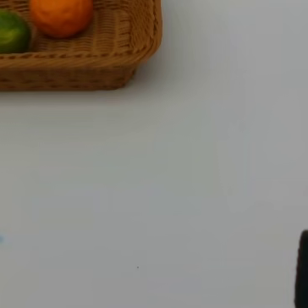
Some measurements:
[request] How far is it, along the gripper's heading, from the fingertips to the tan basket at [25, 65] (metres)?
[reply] Roughly 0.382 metres.
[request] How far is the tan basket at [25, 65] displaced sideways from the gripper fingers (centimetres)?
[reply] Roughly 5.7 centimetres left.
